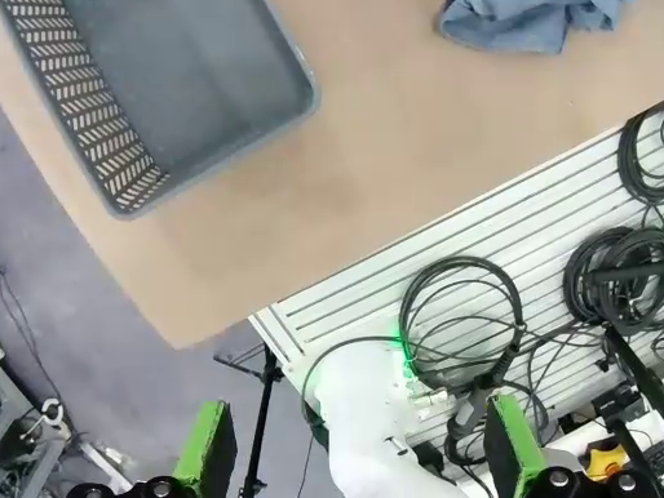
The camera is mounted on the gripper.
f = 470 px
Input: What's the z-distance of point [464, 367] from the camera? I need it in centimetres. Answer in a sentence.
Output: Relative to the camera, point [464, 367] sits at a depth of 74 centimetres.
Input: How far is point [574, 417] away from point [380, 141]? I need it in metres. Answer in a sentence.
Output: Going straight from point [574, 417] to point [380, 141] covers 0.75 metres.
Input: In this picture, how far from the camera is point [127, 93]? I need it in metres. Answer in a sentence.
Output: Point [127, 93] appears at a camera distance of 0.47 metres.
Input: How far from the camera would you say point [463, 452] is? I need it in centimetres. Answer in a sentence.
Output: Point [463, 452] appears at a camera distance of 87 centimetres.
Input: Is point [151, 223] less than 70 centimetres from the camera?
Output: yes
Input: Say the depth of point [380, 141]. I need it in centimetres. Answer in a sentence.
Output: The distance from the camera to point [380, 141] is 50 centimetres.
